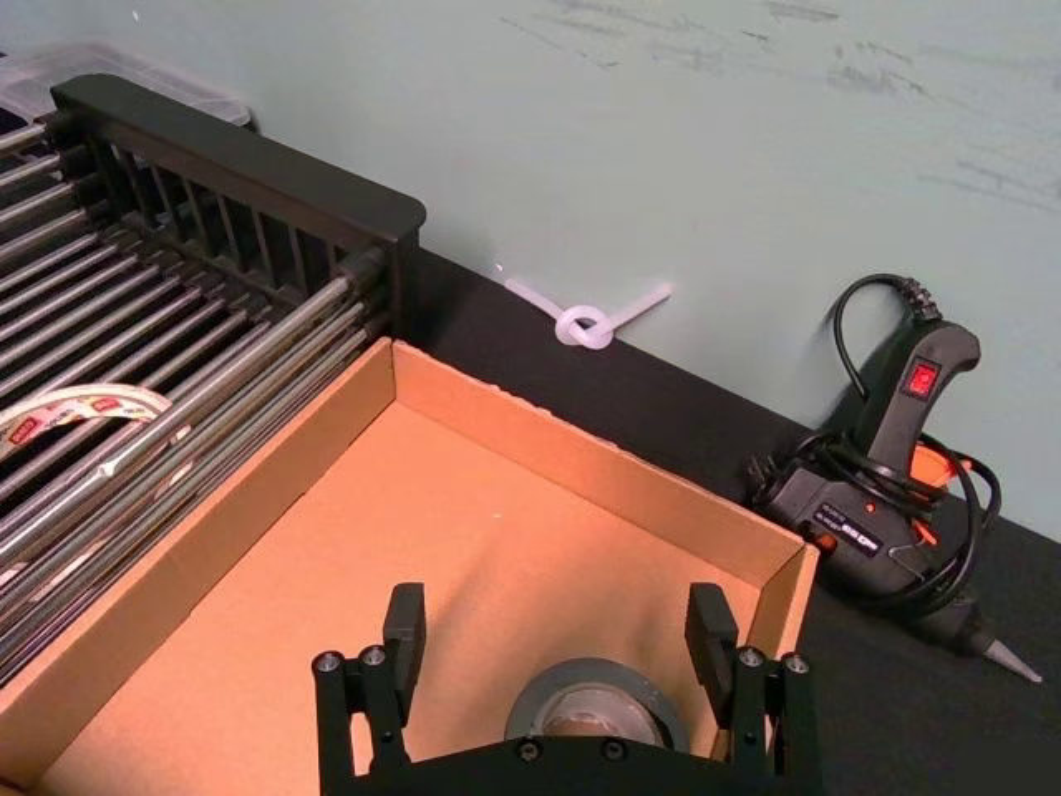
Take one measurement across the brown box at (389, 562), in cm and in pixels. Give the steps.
True span ~ 23.0 cm
Edge pixels: (110, 590), (772, 525)
Span in pixels = sqrt((772 - 110)**2 + (590 - 525)**2) = 665 px
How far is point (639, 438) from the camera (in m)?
0.320
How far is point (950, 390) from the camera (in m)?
0.279
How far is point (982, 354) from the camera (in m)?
0.263
